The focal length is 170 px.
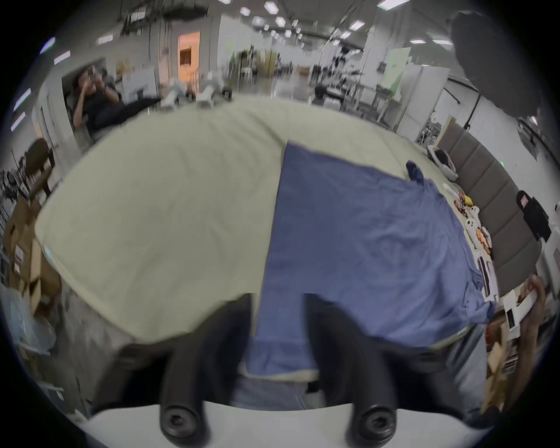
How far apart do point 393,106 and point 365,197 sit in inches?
167.99

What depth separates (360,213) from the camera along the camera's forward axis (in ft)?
0.972

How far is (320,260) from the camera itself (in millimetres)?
225

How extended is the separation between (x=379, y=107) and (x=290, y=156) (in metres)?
4.939

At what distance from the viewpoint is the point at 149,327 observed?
133 mm

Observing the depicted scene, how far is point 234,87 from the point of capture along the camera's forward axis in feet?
10.884

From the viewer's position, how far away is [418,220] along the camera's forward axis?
32.9 cm

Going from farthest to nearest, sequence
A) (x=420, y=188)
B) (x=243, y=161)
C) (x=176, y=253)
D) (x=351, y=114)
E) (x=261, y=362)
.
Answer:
(x=351, y=114) > (x=420, y=188) > (x=243, y=161) > (x=176, y=253) > (x=261, y=362)

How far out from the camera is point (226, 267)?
200mm

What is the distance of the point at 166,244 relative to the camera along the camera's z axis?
0.201 metres

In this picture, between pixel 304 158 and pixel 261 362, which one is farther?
pixel 304 158

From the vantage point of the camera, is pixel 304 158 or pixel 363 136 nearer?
pixel 304 158

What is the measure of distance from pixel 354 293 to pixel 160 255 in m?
0.274

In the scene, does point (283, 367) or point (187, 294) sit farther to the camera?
point (187, 294)

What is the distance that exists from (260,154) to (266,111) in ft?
1.254

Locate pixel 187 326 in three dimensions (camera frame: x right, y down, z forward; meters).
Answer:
(-0.107, 0.118, 0.149)

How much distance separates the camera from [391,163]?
48.8cm

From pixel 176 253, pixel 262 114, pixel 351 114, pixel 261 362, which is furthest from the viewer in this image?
pixel 351 114

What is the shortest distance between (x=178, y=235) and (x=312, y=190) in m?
0.245

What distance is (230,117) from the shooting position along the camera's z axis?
504 mm

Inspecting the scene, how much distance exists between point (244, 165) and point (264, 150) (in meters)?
0.081

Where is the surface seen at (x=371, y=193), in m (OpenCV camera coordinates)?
(0.213, -0.072, 0.343)

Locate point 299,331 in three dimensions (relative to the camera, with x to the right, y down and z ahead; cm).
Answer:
(2.3, 12.5, 16.8)
